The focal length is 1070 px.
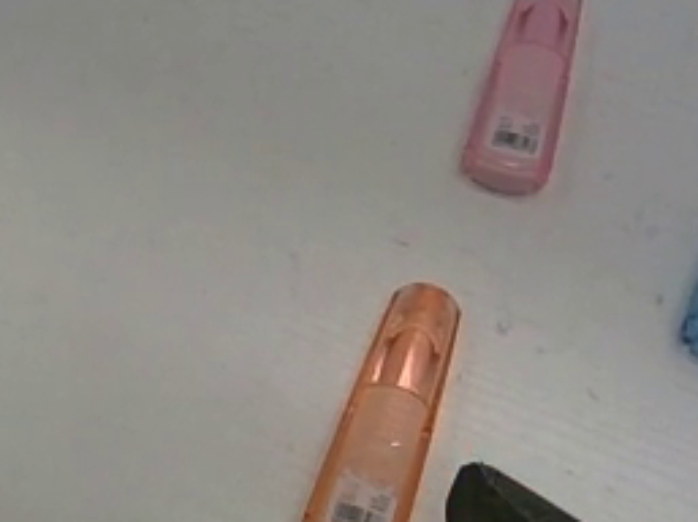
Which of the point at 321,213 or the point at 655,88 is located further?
the point at 655,88

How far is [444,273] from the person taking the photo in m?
0.33

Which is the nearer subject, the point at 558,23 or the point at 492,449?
the point at 492,449

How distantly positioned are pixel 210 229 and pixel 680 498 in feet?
0.51

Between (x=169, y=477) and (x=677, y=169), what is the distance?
7.28 inches

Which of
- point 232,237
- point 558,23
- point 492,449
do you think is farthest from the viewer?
point 558,23

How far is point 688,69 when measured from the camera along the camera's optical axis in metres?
0.37

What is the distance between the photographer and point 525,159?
335 millimetres

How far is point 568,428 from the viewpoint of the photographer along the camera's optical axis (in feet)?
1.01

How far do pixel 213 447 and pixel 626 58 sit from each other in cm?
19.0

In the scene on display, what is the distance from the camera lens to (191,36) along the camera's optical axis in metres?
0.37

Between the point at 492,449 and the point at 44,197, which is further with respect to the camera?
the point at 44,197

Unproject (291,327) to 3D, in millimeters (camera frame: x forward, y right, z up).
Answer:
(317, -17, -20)

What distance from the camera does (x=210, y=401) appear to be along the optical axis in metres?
0.30

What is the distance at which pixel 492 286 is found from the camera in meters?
0.33

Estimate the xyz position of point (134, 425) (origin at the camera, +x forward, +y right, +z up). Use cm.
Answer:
(29.8, -6.2, -4.7)

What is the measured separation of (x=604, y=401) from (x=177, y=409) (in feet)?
0.40

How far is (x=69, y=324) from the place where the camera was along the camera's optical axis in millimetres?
312

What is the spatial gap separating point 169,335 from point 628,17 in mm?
190

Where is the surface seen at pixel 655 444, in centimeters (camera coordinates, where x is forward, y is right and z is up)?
(30.6, 8.5, -5.2)

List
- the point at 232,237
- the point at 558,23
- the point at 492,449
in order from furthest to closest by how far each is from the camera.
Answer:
the point at 558,23, the point at 232,237, the point at 492,449

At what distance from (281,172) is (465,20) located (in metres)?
0.09

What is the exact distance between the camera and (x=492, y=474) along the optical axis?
142mm
